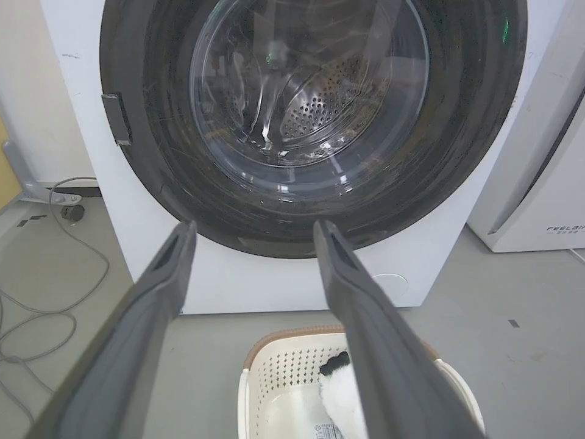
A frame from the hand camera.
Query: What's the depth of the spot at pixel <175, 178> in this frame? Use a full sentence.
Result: Relative to the camera, the spot at pixel <175, 178> sits at a depth of 40.1 centimetres.
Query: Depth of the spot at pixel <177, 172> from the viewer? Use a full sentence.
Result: The camera sees the spot at pixel <177, 172> at a depth of 39.9 centimetres.
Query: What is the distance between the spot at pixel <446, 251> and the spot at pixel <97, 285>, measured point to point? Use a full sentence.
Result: The spot at pixel <446, 251> and the spot at pixel <97, 285> sit about 80.9 centimetres from each other.
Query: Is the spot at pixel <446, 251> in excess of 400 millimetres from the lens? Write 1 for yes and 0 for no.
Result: 1
